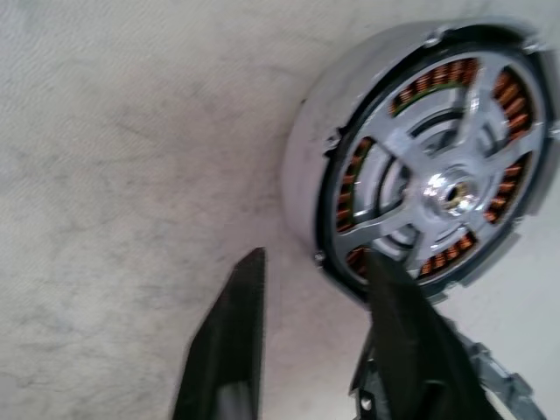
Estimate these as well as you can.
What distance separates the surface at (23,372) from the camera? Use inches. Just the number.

4.8

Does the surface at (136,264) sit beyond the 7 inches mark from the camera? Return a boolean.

False

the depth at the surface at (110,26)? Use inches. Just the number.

3.5

